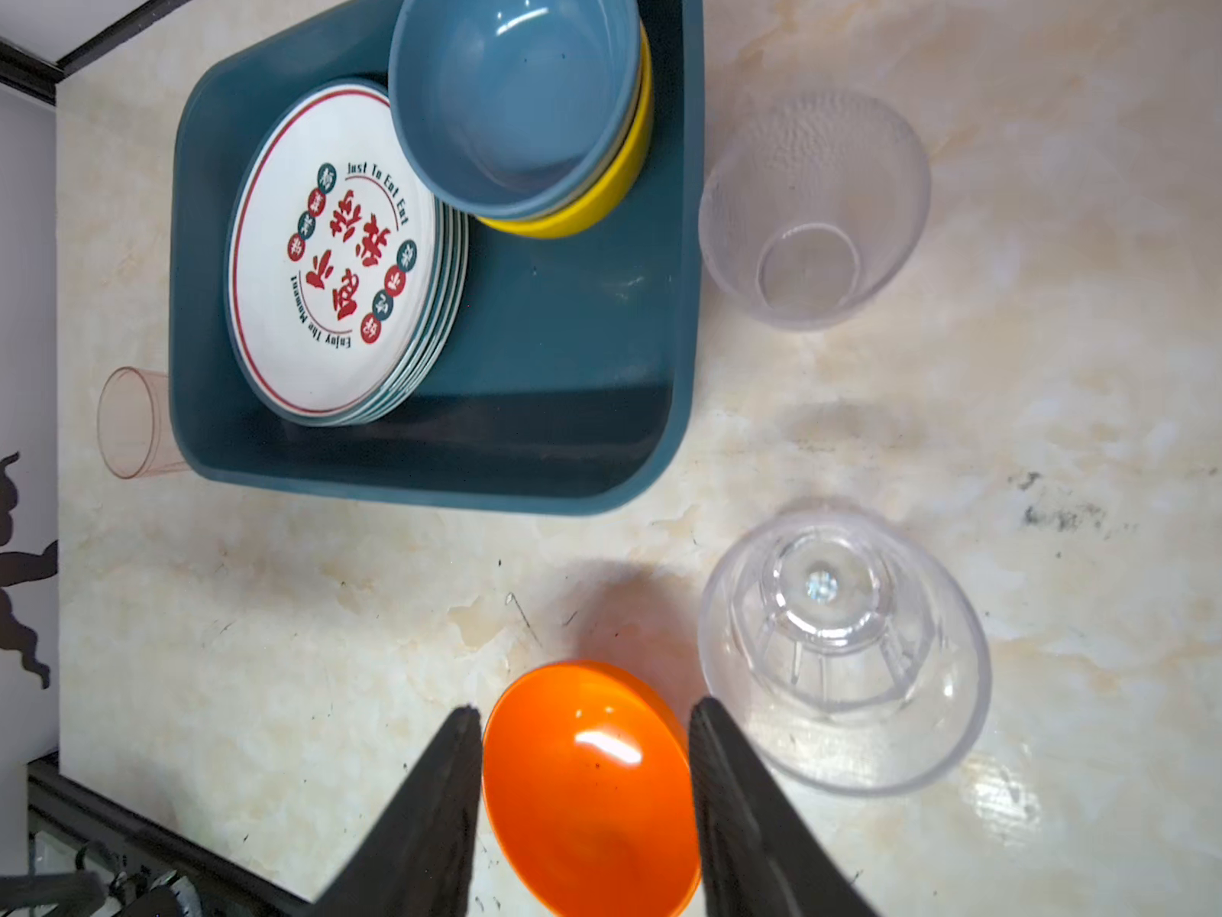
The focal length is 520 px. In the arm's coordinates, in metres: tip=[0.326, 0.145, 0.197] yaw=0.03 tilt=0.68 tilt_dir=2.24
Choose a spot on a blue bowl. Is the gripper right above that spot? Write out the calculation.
Blue bowl: at (514, 78)
Going straight down, the gripper lands at: (736, 561)
Offset right in the image ≈ -0.091 m
Offset up in the image ≈ 0.224 m
Image right, in the arm's axes = (cos(yaw), sin(yaw)) = (cos(0.03), sin(0.03)) = (1.000, 0.030)
Image up, in the arm's axes = (-sin(yaw), cos(yaw)) = (-0.030, 1.000)
Move = offset right × image right + offset up × image up = -0.091 × (1.000, 0.030) + 0.224 × (-0.030, 1.000) = (-0.098, 0.221) m
New position = tip + move = (0.326, 0.145) + (-0.098, 0.221) = (0.228, 0.366) m
Length of the move = √((-0.098)² + 0.221²) = 0.242 m
Lined up (within 0.02 m)? 0.242 ≥ 0.02, so no
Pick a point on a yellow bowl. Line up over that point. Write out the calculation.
Yellow bowl: at (600, 199)
Going straight down, the gripper lands at: (736, 561)
Offset right in the image ≈ -0.046 m
Offset up in the image ≈ 0.158 m
Image right, in the arm's axes = (cos(yaw), sin(yaw)) = (cos(0.03), sin(0.03)) = (1.000, 0.030)
Image up, in the arm's axes = (-sin(yaw), cos(yaw)) = (-0.030, 1.000)
Move = offset right × image right + offset up × image up = -0.046 × (1.000, 0.030) + 0.158 × (-0.030, 1.000) = (-0.051, 0.157) m
New position = tip + move = (0.326, 0.145) + (-0.051, 0.157) = (0.275, 0.302) m
Length of the move = √((-0.051)² + 0.157²) = 0.165 m
Lined up before the move (within 0.02 m)? 0.165 ≥ 0.02, so no
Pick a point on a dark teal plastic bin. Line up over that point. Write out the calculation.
Dark teal plastic bin: at (544, 418)
Going straight down, the gripper lands at: (736, 561)
Offset right in the image ≈ -0.107 m
Offset up in the image ≈ 0.072 m
Image right, in the arm's axes = (cos(yaw), sin(yaw)) = (cos(0.03), sin(0.03)) = (1.000, 0.030)
Image up, in the arm's axes = (-sin(yaw), cos(yaw)) = (-0.030, 1.000)
Move = offset right × image right + offset up × image up = -0.107 × (1.000, 0.030) + 0.072 × (-0.030, 1.000) = (-0.109, 0.069) m
New position = tip + move = (0.326, 0.145) + (-0.109, 0.069) = (0.217, 0.214) m
Length of the move = √((-0.109)² + 0.069²) = 0.129 m
Lined up before the move (within 0.02 m)? 0.129 ≥ 0.02, so no
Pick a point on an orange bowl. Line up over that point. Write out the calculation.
Orange bowl: at (585, 762)
Going straight down, the gripper lands at: (736, 561)
Offset right in the image ≈ -0.084 m
Offset up in the image ≈ -0.109 m
Image right, in the arm's axes = (cos(yaw), sin(yaw)) = (cos(0.03), sin(0.03)) = (1.000, 0.030)
Image up, in the arm's axes = (-sin(yaw), cos(yaw)) = (-0.030, 1.000)
Move = offset right × image right + offset up × image up = -0.084 × (1.000, 0.030) + (-0.109) × (-0.030, 1.000) = (-0.081, -0.112) m
New position = tip + move = (0.326, 0.145) + (-0.081, -0.112) = (0.245, 0.033) m
Length of the move = √((-0.081)² + (-0.112)²) = 0.138 m
Lined up before the move (within 0.02 m)? 0.138 ≥ 0.02, so no
